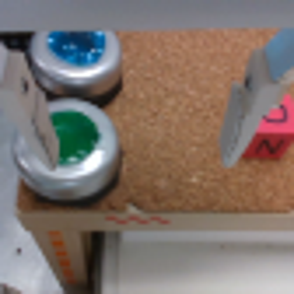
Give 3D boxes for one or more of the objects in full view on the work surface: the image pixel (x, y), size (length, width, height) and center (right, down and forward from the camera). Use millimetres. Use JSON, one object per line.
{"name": "silver round tin", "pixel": [85, 180], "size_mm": [68, 63, 38], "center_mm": [-50, 6, 255]}
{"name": "silver round tin", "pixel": [57, 75], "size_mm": [73, 48, 44], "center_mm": [-56, -58, 289]}

